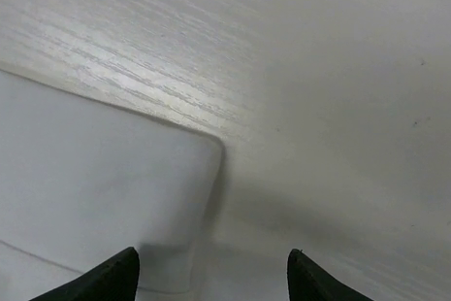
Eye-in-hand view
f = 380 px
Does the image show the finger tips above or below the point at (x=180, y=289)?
Above.
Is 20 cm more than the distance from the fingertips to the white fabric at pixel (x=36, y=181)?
Yes.
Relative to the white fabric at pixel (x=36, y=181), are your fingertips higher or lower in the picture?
Lower.
